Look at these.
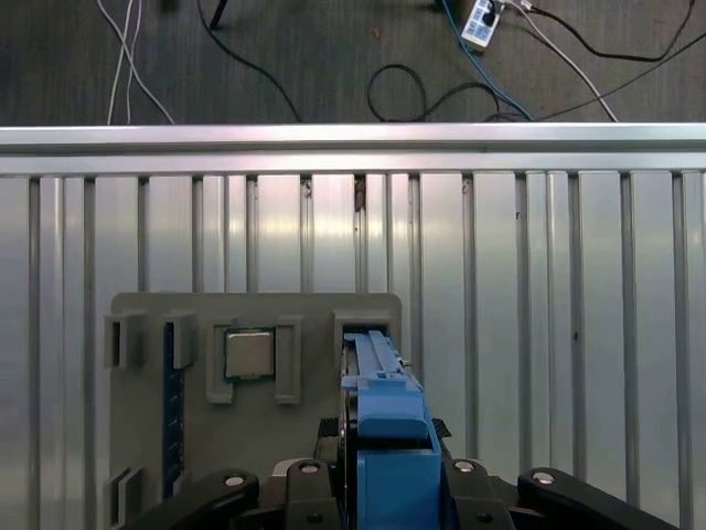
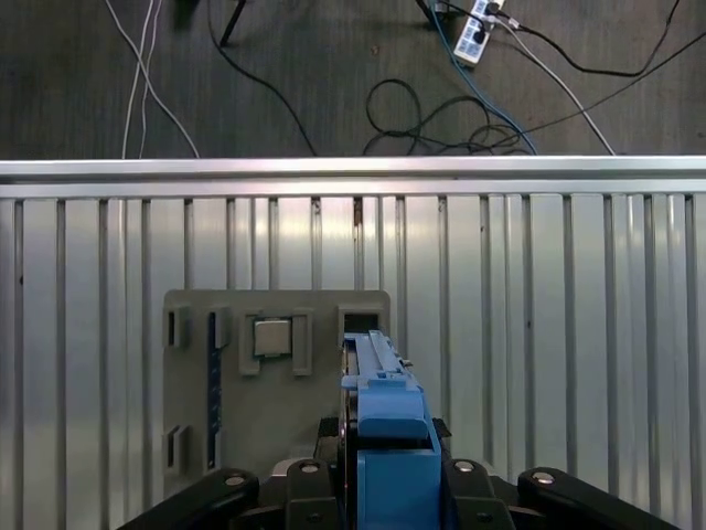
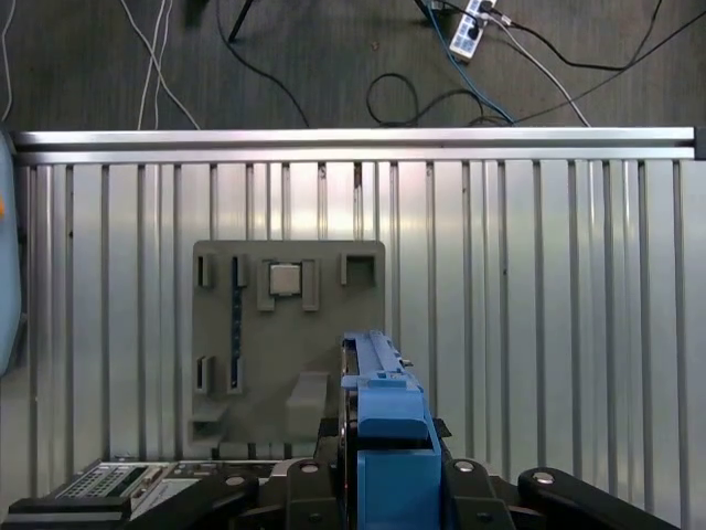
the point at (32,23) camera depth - 53.2 inches
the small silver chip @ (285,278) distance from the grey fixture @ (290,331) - 2.3 inches
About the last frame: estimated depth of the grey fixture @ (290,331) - 18.5 inches
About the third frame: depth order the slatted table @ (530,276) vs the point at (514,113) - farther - The point at (514,113)
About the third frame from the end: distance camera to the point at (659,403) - 12.7 inches
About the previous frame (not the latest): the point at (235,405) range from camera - 15.7 inches
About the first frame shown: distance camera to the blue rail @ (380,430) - 4.7 inches
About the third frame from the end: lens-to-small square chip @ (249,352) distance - 11.9 inches
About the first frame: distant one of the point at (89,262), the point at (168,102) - The point at (168,102)
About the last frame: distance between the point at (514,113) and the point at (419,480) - 56.7 inches
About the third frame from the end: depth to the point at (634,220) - 12.8 inches
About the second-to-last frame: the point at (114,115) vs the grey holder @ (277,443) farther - The point at (114,115)
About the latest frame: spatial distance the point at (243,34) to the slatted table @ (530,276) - 49.1 inches
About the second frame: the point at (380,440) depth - 4.6 inches
